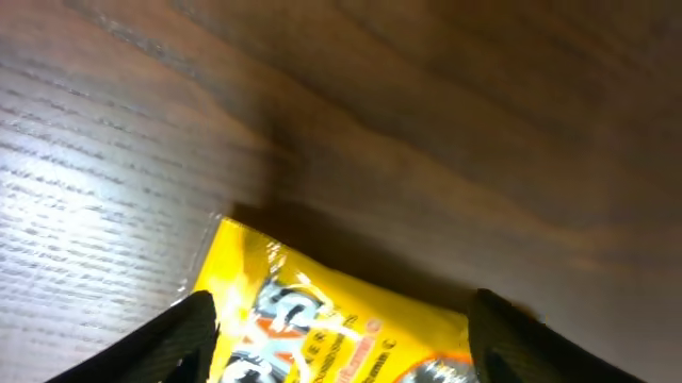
So is point (155, 251) further from the camera than 0.054 m, would you say? Reply YES or NO. -> YES
Is point (175, 15) more remote from the camera than point (562, 80)? Reply YES or NO. -> NO
Give the depth of point (333, 214) relative to the camera. Answer in meters. Roughly is fine. -> 0.13
Find the distance between point (562, 80) and point (155, 251). Answer in meters. Roughly is fine. -> 0.16
What distance separates point (290, 204) from point (81, 320), in meters? Roughly is fine. -> 0.08
